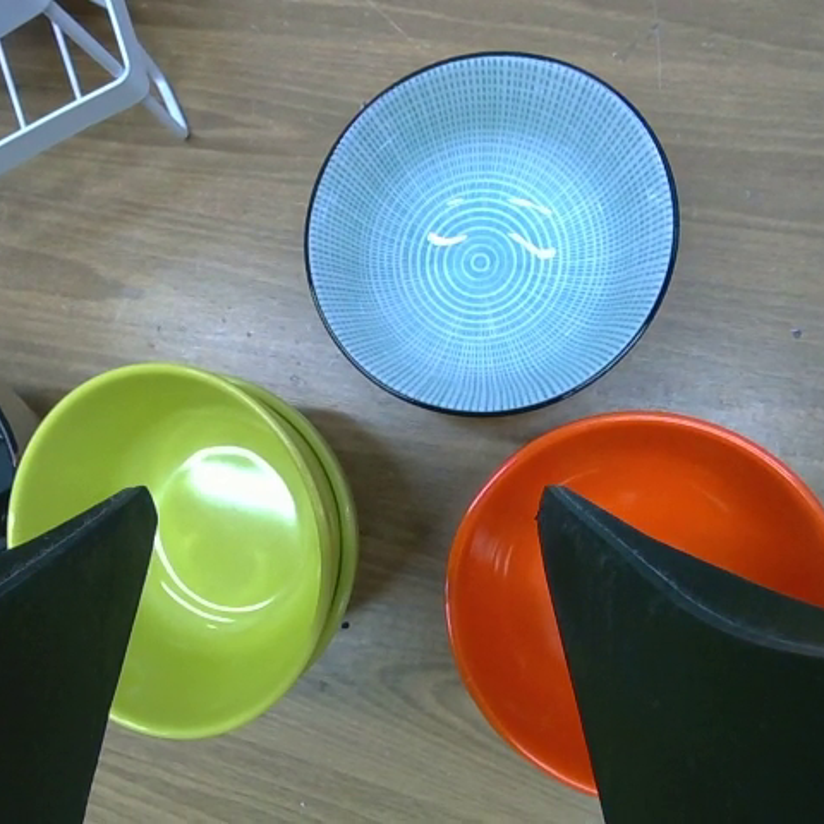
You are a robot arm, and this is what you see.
the patterned bowl at (493, 227) z-depth - 247 millimeters
width (the patterned bowl at (493, 227)) - 111 millimeters
viewer distance to the lime-green bowl at (234, 613) - 241 millimeters
